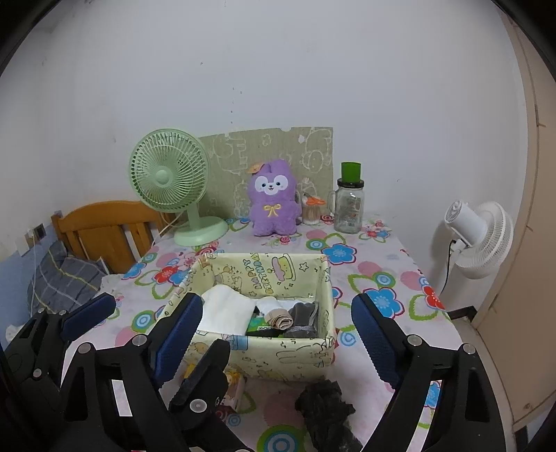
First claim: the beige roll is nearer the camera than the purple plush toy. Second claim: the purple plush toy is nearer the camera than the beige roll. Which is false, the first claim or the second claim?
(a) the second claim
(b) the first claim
(a)
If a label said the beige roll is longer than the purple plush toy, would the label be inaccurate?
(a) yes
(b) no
(a)
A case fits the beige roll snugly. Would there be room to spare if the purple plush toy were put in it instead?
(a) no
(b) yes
(a)
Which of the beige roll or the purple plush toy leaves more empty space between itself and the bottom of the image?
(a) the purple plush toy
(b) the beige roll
(a)
